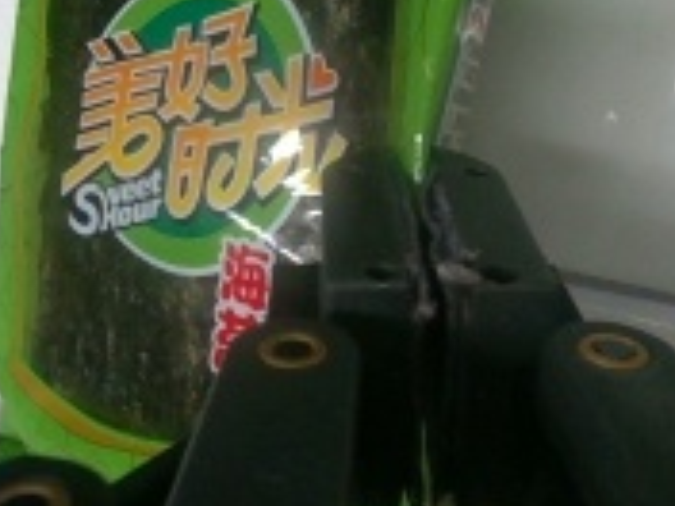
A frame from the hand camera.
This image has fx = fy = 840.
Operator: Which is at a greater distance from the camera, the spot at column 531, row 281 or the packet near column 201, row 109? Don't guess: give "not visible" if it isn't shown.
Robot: That would be the packet near column 201, row 109.
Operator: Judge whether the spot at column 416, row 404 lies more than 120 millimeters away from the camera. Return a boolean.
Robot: False
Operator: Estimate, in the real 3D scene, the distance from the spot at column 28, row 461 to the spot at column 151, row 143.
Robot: About 76 millimeters.
